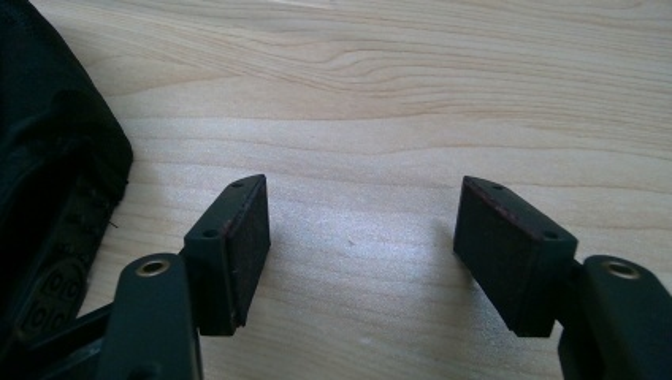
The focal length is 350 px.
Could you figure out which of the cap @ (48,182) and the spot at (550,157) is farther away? spot at (550,157)
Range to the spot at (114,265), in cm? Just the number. 10.9
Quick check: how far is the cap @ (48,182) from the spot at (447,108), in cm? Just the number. 13.6
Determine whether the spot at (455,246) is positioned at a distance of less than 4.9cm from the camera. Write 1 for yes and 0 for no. 0
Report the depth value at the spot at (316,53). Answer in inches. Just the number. 6.1
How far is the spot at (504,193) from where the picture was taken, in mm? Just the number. 84
